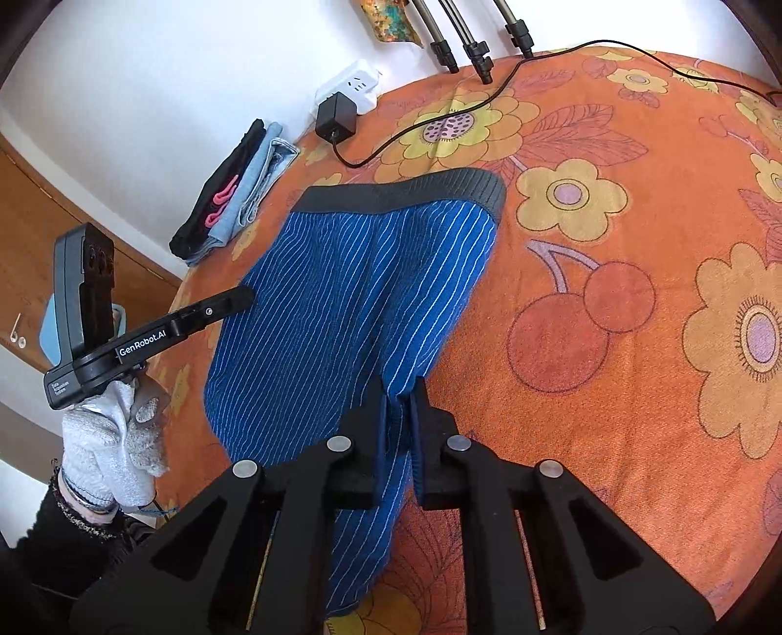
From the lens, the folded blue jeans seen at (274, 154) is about 44.0 cm away.
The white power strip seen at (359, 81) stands 7.3 cm high.
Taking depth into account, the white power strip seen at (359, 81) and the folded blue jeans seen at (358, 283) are 32.2 cm apart.
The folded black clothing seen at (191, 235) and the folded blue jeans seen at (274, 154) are 19.4 cm apart.
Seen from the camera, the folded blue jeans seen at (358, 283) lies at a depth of 18.1 cm.
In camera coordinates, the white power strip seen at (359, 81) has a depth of 32.1 cm.
